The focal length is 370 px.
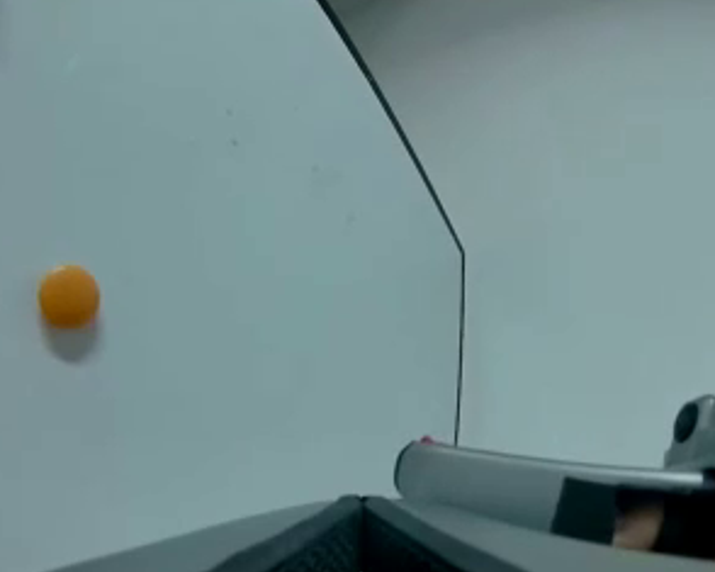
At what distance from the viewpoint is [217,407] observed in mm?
221

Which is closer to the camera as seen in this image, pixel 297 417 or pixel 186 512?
pixel 186 512

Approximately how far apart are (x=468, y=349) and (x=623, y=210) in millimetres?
539

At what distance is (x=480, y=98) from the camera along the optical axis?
1.19 m

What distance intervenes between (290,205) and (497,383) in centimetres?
70.1

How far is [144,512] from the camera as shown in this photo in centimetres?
16.2

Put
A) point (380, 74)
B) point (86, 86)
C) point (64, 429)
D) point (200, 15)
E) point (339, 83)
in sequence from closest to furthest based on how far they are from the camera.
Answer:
point (64, 429)
point (86, 86)
point (200, 15)
point (339, 83)
point (380, 74)

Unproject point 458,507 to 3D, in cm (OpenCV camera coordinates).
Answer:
(3.2, 7.0, 10.2)

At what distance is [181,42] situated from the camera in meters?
0.21

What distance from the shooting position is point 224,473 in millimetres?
216

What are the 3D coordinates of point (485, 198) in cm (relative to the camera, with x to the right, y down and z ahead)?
(36.9, -25.7, 102.8)

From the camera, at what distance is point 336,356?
0.36 metres

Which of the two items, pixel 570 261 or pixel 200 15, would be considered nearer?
pixel 200 15

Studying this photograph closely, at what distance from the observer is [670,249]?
0.72m

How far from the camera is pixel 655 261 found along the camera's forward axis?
73.2 cm

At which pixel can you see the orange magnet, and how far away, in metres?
[69, 298], 0.139 metres

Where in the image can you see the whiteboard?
[10, 127]

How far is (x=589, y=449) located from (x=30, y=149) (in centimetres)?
93.1

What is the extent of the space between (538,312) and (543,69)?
889mm
